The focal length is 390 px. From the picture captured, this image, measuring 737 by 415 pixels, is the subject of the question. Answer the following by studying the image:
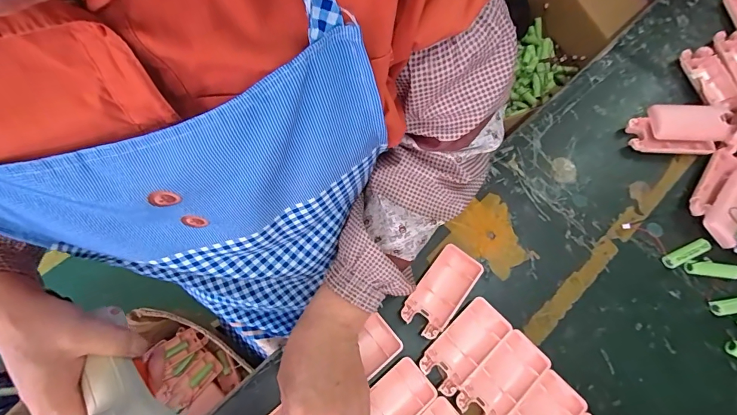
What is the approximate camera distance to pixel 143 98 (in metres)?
0.18

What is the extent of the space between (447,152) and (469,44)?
0.09 m

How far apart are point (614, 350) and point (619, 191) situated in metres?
0.18

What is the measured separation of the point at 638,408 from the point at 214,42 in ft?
1.56

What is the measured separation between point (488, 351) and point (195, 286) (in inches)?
11.47

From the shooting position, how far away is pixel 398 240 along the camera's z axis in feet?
1.05

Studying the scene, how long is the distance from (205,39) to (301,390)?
0.25 meters

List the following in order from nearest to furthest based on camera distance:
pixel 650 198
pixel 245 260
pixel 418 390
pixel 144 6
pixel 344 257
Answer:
1. pixel 144 6
2. pixel 245 260
3. pixel 344 257
4. pixel 418 390
5. pixel 650 198

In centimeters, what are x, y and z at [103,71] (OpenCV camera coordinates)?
(-12.1, -6.2, 16.9)

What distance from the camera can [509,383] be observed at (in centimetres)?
38.2

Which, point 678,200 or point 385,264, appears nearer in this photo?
point 385,264

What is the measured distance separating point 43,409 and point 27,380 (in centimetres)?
2.2

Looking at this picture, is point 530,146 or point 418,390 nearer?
point 418,390

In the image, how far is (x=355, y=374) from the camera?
32.9cm

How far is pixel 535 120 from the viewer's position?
1.613 ft

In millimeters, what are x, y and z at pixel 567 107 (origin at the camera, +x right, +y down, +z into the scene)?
(253, -128, 505)

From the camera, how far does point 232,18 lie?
16.4 cm

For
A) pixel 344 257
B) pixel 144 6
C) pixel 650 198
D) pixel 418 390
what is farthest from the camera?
pixel 650 198

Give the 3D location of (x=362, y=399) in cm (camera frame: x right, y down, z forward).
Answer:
(-0.5, 15.7, 32.1)

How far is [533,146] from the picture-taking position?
0.48 metres

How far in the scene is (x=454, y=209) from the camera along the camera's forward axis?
0.34m

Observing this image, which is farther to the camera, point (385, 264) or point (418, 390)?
point (418, 390)

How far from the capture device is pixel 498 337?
39.2 centimetres
